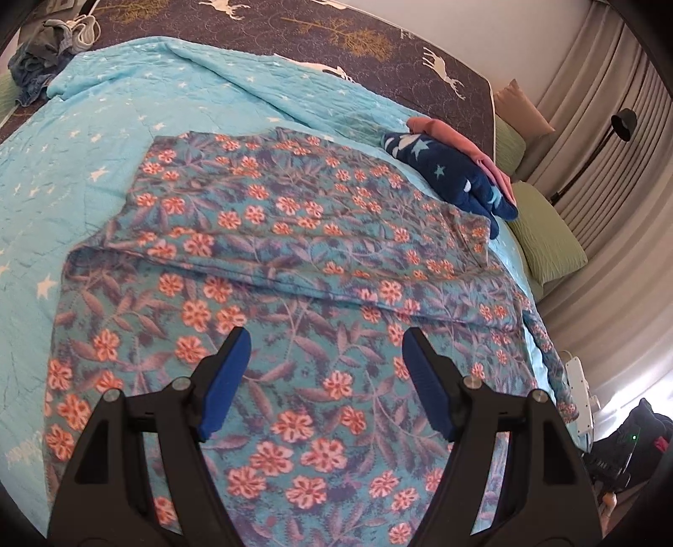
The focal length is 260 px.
camera depth of pixel (x=427, y=450) - 128 millimeters
closer to camera (pixel (x=115, y=321) vs pixel (x=418, y=318)) - pixel (x=115, y=321)
distance from camera to pixel (x=497, y=120) - 901 millimeters
pixel (x=347, y=282) distance to camera - 180 millimeters
pixel (x=133, y=142) observed depth - 223 millimeters
